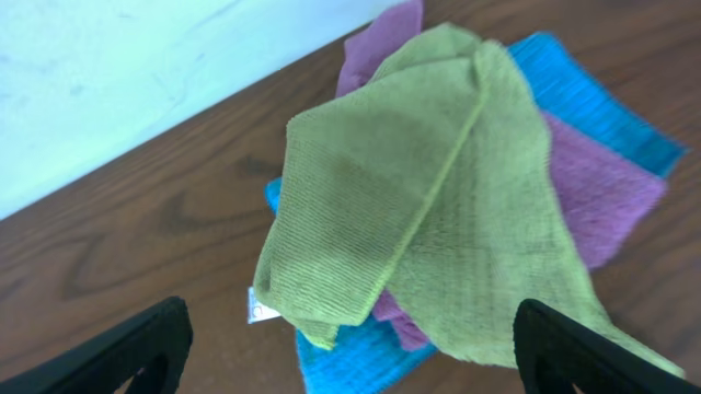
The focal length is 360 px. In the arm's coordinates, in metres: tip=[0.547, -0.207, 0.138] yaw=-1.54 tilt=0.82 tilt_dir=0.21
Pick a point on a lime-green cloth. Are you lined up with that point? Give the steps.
Lime-green cloth: pixel (420, 215)
Where the gripper would land if lowered straight down: (387, 330)
Error right in the image ≈ 0.023 m
Error up in the image ≈ 0.053 m
Image right, in the arm's axes = (cos(yaw), sin(yaw)) = (cos(-1.54), sin(-1.54)) = (0.031, -1.000)
Image up, in the arm's axes = (-sin(yaw), cos(yaw)) = (1.000, 0.031)
Move = error right × image right + error up × image up = 0.023 × (0.031, -1.000) + 0.053 × (1.000, 0.031) = (0.054, -0.021) m
Target = tip + move = (0.547, -0.207) + (0.054, -0.021) = (0.601, -0.228) m
Distance to move = √(0.054² + (-0.021)²) = 0.058 m
Lined up (within 0.02 m)? 0.058 ≥ 0.02, so no
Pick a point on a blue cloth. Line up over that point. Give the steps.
Blue cloth: pixel (366, 364)
Where the gripper would land if lowered straight down: (387, 330)
Error right in the image ≈ -0.013 m
Error up in the image ≈ -0.020 m
Image right, in the arm's axes = (cos(yaw), sin(yaw)) = (cos(-1.54), sin(-1.54)) = (0.031, -1.000)
Image up, in the arm's axes = (-sin(yaw), cos(yaw)) = (1.000, 0.031)
Move = error right × image right + error up × image up = -0.013 × (0.031, -1.000) + (-0.020) × (1.000, 0.031) = (-0.020, 0.012) m
Target = tip + move = (0.547, -0.207) + (-0.020, 0.012) = (0.527, -0.195) m
Distance to move = √((-0.020)² + 0.012²) = 0.023 m
Lined up already (within 0.02 m)? 0.023 ≥ 0.02, so no
